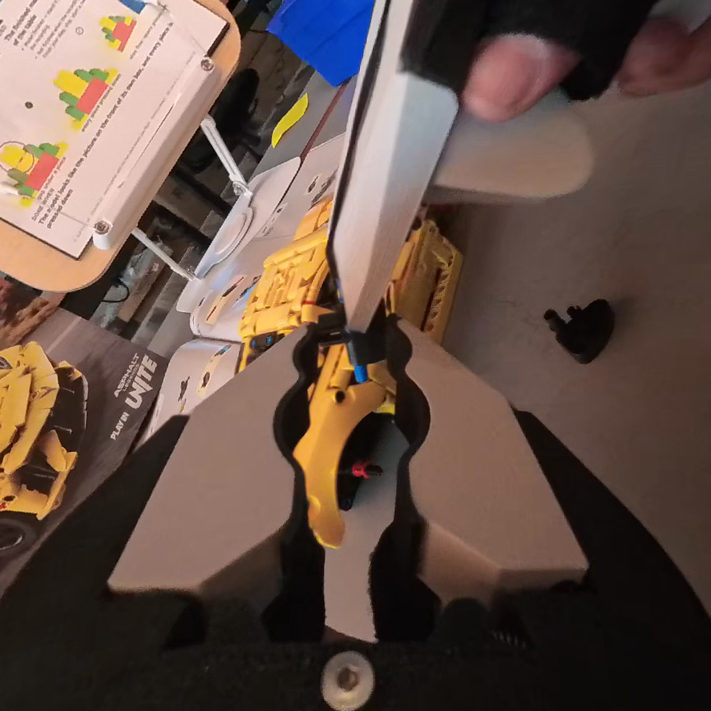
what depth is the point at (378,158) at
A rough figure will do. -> 4 inches
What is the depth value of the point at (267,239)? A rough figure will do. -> 19 inches
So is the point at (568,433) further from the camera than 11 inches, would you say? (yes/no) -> no
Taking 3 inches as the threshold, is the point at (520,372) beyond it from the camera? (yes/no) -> yes
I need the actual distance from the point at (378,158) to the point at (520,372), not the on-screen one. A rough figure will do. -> 5 inches
